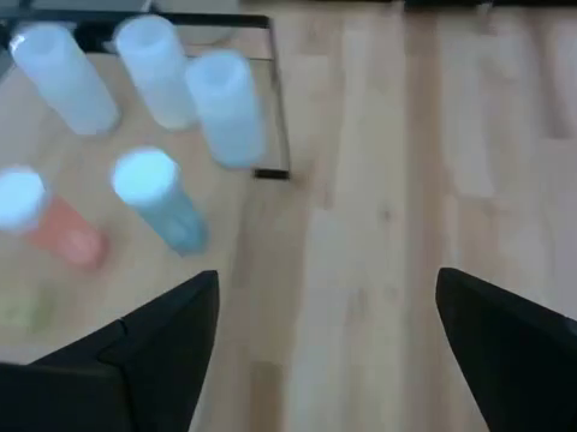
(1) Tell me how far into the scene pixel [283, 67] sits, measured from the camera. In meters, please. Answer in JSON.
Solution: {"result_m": 0.485}
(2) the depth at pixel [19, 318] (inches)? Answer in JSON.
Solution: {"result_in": 7.9}
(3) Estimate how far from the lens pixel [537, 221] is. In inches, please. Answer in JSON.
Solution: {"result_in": 14.4}
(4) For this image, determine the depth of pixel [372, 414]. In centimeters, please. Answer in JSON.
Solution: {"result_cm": 30.0}
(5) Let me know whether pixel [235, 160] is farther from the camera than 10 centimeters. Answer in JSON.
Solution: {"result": true}
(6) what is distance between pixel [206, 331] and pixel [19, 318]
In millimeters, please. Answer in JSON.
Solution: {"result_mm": 164}
